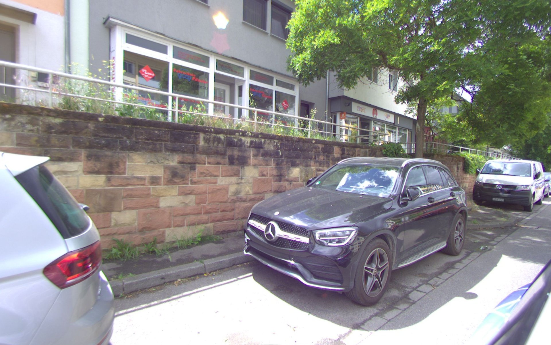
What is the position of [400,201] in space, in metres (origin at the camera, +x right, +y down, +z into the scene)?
(1.66, 0.40, 3.67)

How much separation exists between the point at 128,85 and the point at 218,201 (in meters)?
2.18

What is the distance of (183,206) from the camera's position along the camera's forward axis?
4455mm

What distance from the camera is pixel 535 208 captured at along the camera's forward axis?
1073cm

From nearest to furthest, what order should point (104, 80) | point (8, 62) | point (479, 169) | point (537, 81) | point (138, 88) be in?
point (8, 62), point (104, 80), point (138, 88), point (537, 81), point (479, 169)

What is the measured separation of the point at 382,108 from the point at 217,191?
45.8ft

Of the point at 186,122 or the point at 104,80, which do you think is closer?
the point at 104,80

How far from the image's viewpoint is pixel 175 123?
428cm

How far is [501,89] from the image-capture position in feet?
23.3

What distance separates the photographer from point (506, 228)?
7.22 meters

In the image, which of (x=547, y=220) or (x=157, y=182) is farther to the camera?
(x=547, y=220)

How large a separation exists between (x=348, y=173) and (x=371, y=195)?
1828mm

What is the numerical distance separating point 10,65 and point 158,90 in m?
1.64

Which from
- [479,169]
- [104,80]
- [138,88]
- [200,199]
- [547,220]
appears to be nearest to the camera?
[104,80]

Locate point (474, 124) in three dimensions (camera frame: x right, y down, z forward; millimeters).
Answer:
(8000, -1700, 11261)

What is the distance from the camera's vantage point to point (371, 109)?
50.5ft

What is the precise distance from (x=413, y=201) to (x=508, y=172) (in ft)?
34.5

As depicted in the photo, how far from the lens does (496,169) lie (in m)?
12.8

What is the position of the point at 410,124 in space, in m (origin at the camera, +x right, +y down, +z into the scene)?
(9.27, -2.89, 19.02)

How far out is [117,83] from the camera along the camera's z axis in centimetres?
391

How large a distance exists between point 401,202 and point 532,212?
1004cm

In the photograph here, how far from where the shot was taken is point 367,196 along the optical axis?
3.65 m

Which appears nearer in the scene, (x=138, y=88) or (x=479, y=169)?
(x=138, y=88)
